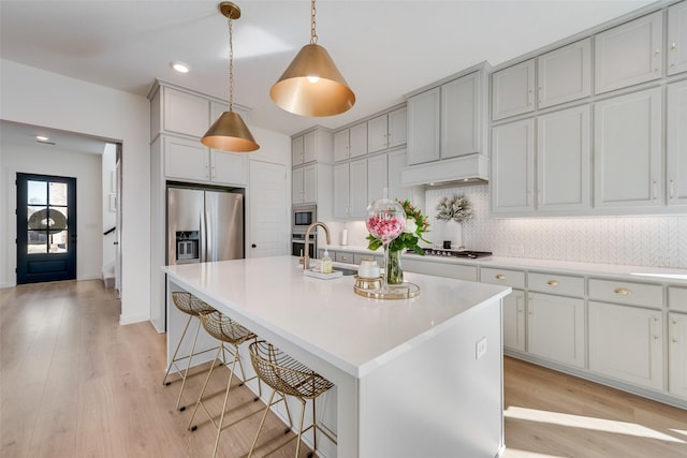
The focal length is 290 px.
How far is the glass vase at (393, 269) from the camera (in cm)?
145.7
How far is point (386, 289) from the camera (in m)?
1.424
